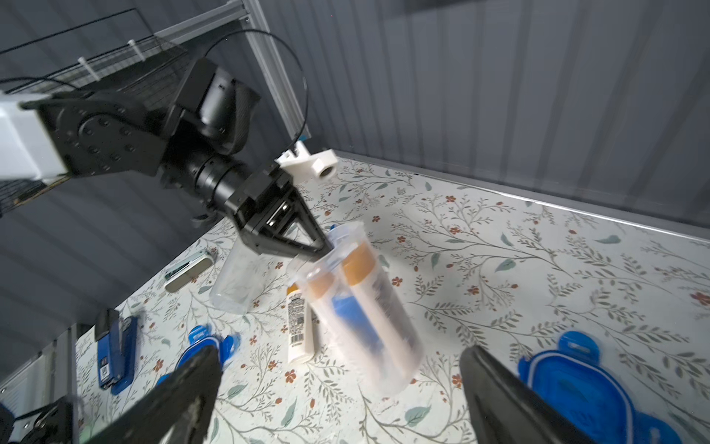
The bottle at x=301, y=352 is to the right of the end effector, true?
No
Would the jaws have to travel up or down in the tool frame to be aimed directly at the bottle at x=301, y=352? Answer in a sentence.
To aim directly at the bottle at x=301, y=352, the end effector must shift, in its own frame, down.
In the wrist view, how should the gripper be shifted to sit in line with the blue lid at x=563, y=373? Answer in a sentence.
Centering the claw on the blue lid at x=563, y=373 means moving it 0.235 meters to the right and 0.172 meters down.
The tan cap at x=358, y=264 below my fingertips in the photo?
No.
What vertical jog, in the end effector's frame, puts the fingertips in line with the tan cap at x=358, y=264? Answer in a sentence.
The TCP, moving up or down in the gripper's frame to center on the tan cap at x=358, y=264, needs to go 0.038 meters down.
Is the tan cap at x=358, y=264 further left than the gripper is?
No
